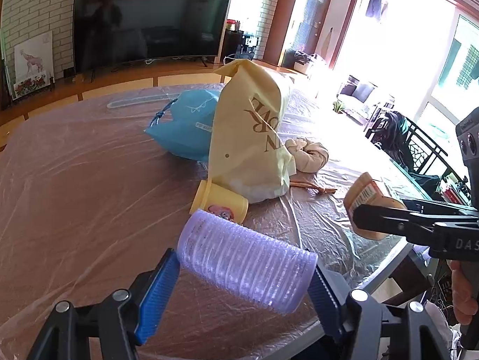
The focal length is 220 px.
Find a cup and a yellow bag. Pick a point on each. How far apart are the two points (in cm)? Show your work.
Cup: pixel (214, 199), depth ≈ 15.9 cm
Yellow bag: pixel (251, 162), depth ≈ 16.7 cm
Offset across the image ≈ 4.0 cm
Depth offset = 16.7 - 15.9 = 0.8 cm
Total distance = √(offset across the image² + depth offset²) = √(4.0² + 0.8²) = 4.1 cm
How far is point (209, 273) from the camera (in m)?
0.094
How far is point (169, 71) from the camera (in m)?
1.327
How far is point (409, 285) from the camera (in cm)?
54.3
